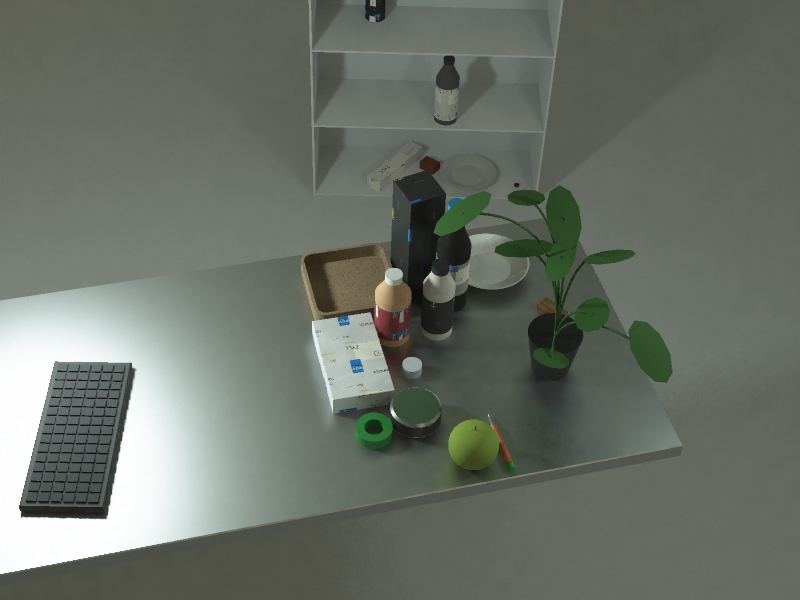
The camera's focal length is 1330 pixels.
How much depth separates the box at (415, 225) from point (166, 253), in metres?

1.29 m.

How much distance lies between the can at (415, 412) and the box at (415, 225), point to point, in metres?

0.34 m.

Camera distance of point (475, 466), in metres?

2.09 m.

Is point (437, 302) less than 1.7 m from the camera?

Nope.

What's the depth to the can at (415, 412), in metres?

2.16 m.

